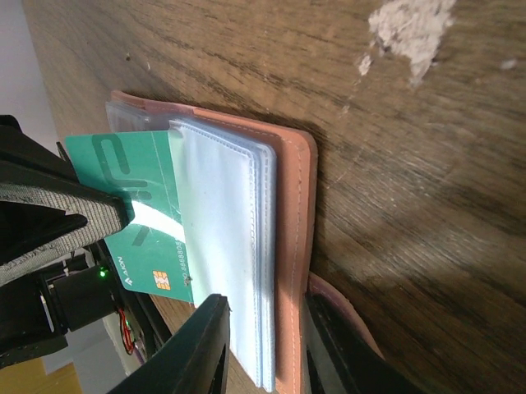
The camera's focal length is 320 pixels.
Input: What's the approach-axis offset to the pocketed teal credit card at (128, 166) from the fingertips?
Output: Approximately 52 mm.
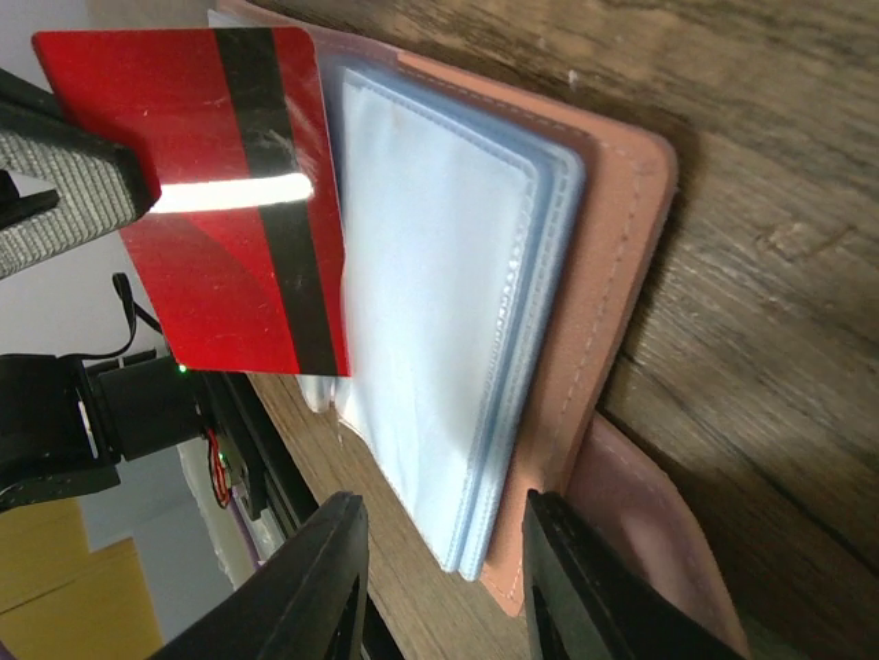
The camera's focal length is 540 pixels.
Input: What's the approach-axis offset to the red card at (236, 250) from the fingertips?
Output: Approximately 46 mm.
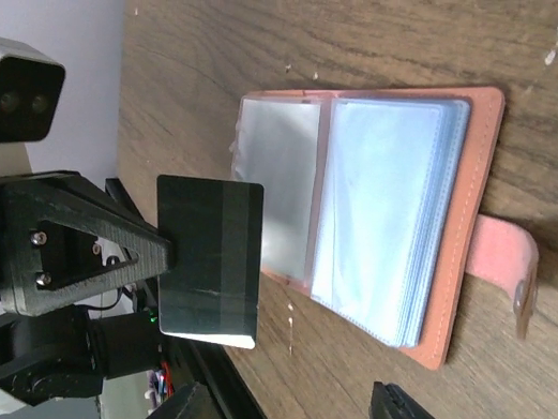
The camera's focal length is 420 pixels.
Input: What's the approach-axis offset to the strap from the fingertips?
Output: Approximately 56 mm.
